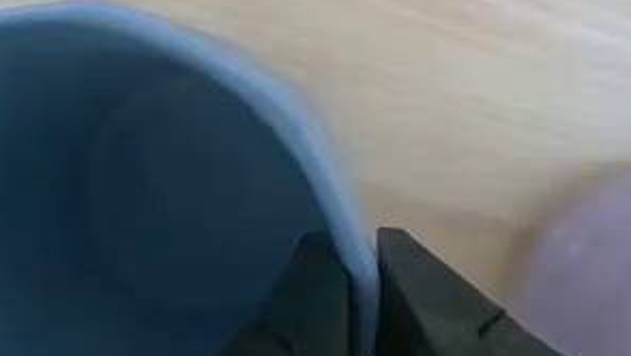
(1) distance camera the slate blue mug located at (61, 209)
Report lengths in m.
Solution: 0.152 m, roughly.
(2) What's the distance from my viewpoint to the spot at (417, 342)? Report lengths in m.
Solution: I'd say 0.074 m.
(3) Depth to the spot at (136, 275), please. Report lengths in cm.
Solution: About 16.5 cm.
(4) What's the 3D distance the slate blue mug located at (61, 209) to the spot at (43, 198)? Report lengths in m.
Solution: I'd say 0.006 m.
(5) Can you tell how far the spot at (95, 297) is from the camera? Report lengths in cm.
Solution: It's 15.7 cm away.
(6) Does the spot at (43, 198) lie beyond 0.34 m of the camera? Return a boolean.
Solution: False
